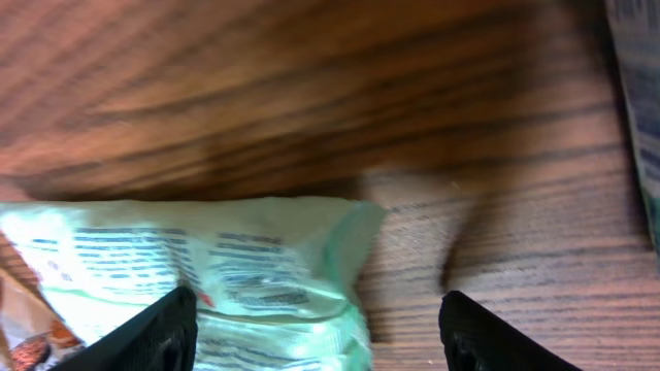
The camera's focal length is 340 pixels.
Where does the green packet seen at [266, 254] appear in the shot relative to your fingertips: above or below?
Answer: The green packet seen at [266, 254] appears above the fingertips in the shot.
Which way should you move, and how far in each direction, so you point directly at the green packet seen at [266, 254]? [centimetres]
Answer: The move is 1.4 cm to the left and 2.3 cm up.
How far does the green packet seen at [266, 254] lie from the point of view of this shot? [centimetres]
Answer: The camera is 8.0 cm from the green packet seen at [266, 254].
